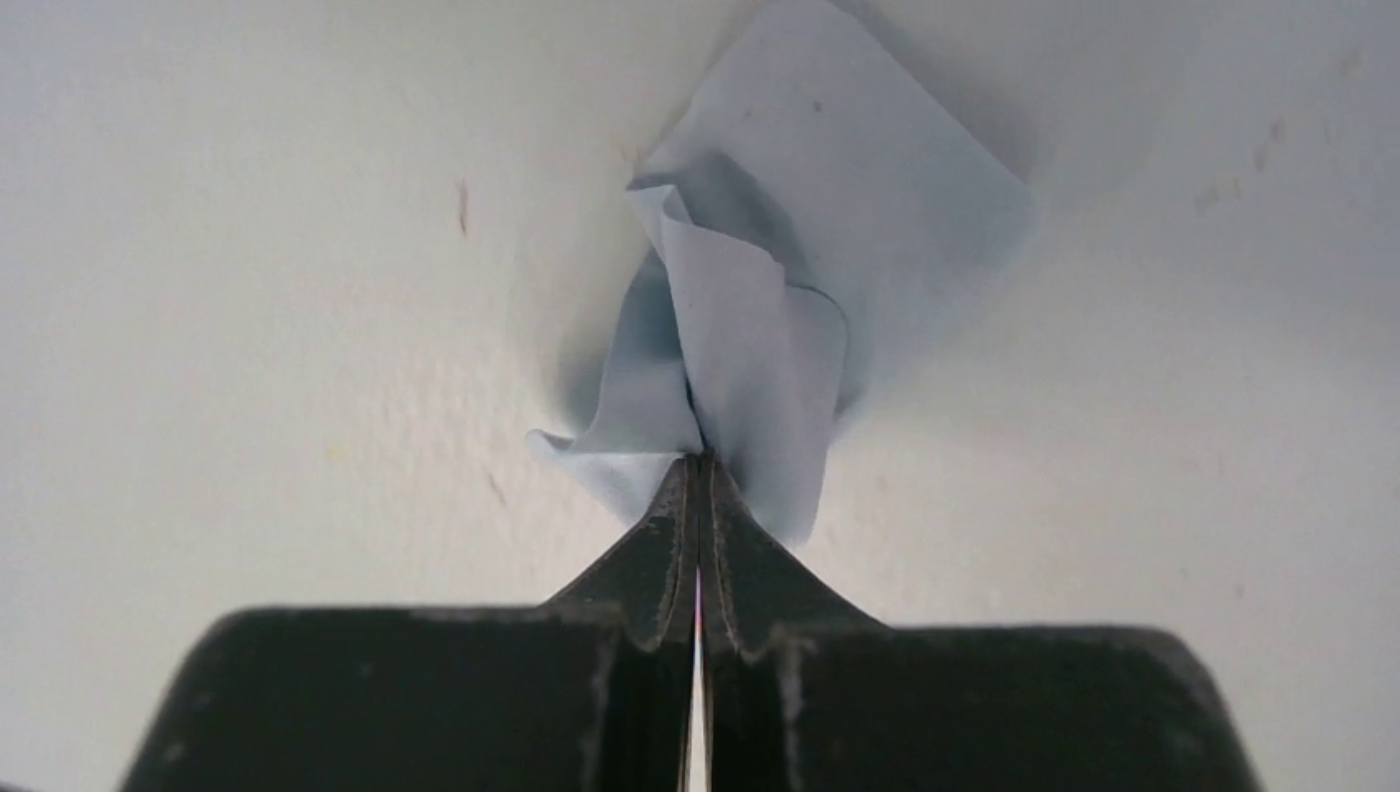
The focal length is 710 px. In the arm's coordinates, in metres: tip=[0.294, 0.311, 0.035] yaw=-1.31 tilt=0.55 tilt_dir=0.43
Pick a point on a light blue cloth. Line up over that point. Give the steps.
Light blue cloth: pixel (763, 330)
Where the gripper would land: (706, 441)
Error right in the image ≈ 0.012 m
Error up in the image ≈ 0.027 m
Image right, in the arm's axes = (cos(yaw), sin(yaw)) = (cos(-1.31), sin(-1.31)) = (0.258, -0.966)
Image up, in the arm's axes = (-sin(yaw), cos(yaw)) = (0.966, 0.258)
Move = error right * image right + error up * image up = 0.012 * (0.258, -0.966) + 0.027 * (0.966, 0.258) = (0.029, -0.005) m
New position = tip + move = (0.294, 0.311) + (0.029, -0.005) = (0.323, 0.306) m
Distance to move = sqrt(0.029^2 + (-0.005)^2) = 0.029 m
Already lined up (within 0.02 m)? 0.029 >= 0.02, so no
